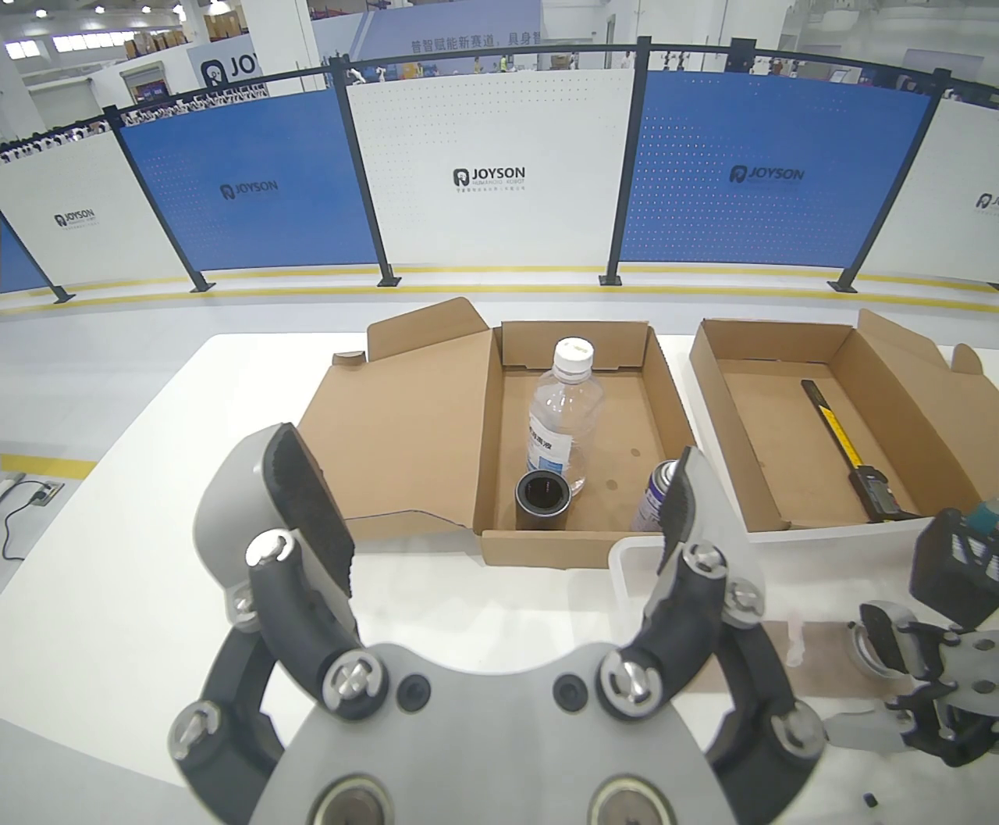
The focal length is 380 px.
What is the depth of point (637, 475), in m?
0.42
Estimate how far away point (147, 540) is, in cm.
40.6
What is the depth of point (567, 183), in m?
2.02
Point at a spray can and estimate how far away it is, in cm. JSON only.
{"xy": [652, 491], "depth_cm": 31.6}
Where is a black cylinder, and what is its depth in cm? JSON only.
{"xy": [542, 501], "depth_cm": 35.1}
